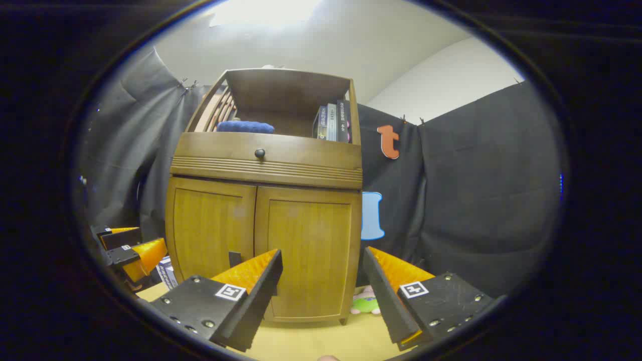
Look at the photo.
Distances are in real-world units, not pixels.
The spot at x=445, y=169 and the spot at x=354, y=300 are 1.071 m apart.
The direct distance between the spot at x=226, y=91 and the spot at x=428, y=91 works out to 1.848 m.
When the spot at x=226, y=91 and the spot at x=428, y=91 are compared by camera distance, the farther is the spot at x=428, y=91.
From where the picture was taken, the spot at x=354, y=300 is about 0.507 m away.
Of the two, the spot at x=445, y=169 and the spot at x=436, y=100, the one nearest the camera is the spot at x=445, y=169.
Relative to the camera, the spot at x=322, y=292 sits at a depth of 0.357 m.
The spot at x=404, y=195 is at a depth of 0.958 m.
